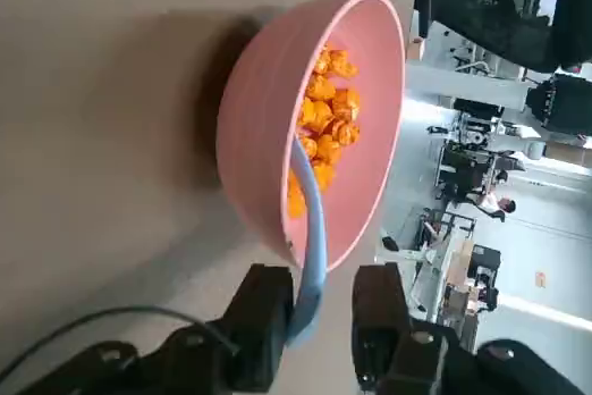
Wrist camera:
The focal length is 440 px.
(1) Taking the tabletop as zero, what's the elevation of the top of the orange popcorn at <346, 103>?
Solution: Roughly 37 mm.
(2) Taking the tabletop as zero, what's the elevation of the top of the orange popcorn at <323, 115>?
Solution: Roughly 24 mm.
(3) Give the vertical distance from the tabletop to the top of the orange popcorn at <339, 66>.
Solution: Roughly 34 mm.
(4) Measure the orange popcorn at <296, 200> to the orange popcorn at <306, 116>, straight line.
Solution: Roughly 46 mm.
